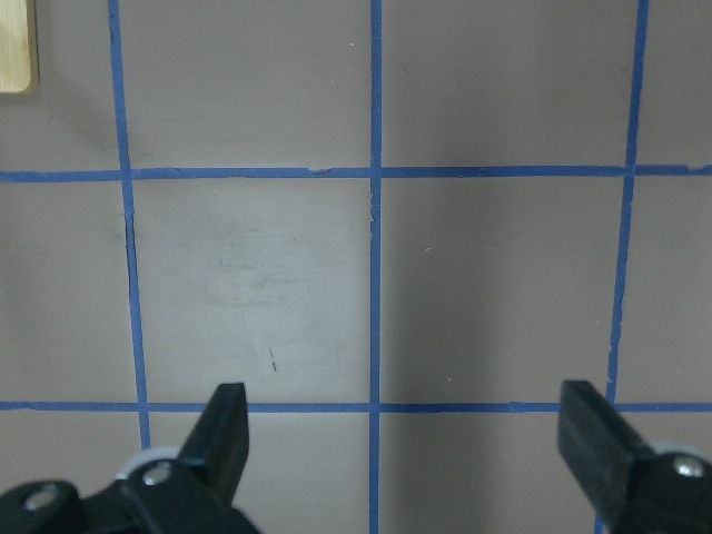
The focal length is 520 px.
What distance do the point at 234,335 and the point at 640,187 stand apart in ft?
1.368

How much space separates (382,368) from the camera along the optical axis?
0.525m

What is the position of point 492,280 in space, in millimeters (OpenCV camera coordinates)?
(124, 15, 508)

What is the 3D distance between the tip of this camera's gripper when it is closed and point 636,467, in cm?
6.9

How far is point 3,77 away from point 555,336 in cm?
57.3

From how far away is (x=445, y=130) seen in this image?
1.587 ft

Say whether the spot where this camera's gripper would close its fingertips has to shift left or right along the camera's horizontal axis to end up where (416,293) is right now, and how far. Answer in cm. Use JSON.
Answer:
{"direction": "right", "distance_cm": 3.9}

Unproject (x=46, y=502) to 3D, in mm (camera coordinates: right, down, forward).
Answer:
(-56, 42, 91)

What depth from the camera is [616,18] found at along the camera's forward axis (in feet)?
1.524

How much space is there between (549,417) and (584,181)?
23.9 centimetres

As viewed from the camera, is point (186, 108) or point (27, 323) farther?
point (27, 323)

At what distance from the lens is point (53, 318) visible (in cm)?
52.1

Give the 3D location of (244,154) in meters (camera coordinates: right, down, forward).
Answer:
(-0.114, -0.105, 0.490)

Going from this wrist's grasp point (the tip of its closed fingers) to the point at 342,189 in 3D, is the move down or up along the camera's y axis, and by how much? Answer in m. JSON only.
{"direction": "up", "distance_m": 0.110}

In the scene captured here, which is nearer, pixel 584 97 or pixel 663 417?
pixel 584 97

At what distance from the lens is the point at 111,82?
0.480m

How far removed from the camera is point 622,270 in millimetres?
504

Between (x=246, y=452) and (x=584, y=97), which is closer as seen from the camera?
(x=246, y=452)

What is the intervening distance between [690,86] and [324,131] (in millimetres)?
338

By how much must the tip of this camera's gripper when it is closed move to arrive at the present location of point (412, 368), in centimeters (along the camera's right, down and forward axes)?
(3.6, 6.6, 36.5)

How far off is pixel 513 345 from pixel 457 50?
0.937 feet

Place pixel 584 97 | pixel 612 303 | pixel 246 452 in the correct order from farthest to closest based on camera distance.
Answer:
pixel 612 303, pixel 584 97, pixel 246 452

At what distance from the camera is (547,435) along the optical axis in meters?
0.534

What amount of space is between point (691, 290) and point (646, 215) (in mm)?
89

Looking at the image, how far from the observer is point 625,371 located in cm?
52.1

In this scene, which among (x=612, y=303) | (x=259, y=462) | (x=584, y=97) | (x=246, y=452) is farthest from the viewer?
(x=259, y=462)

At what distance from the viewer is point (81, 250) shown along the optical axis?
50.8 centimetres
